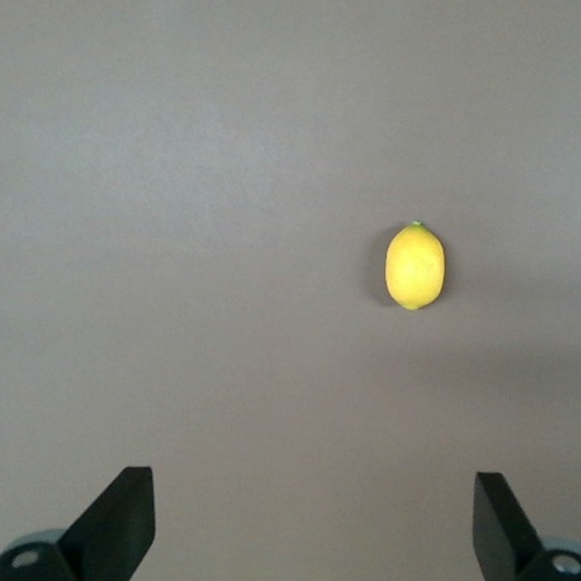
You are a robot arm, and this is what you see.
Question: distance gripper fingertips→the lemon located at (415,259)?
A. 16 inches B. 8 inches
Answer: A

